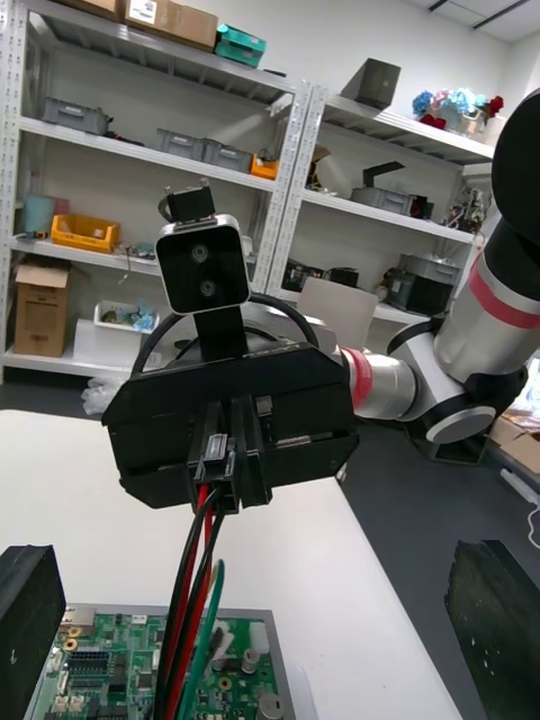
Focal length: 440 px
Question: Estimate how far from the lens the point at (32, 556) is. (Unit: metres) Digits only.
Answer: 0.092

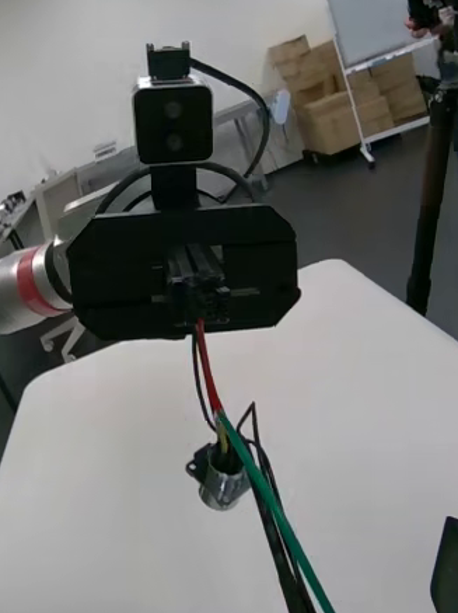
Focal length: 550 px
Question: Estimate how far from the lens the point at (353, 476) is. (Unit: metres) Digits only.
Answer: 0.629

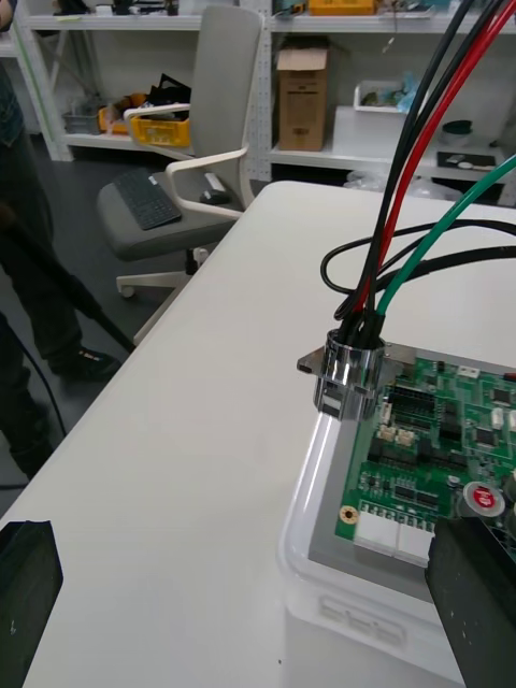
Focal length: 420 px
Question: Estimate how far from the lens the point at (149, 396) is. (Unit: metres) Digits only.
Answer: 0.465

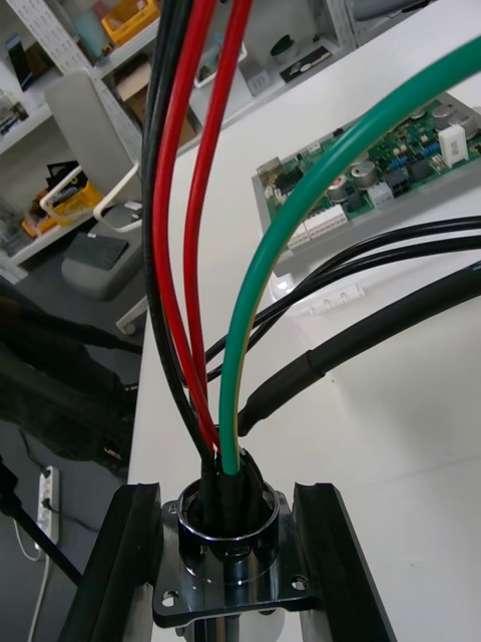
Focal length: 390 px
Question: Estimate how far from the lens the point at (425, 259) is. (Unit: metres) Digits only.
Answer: 0.333

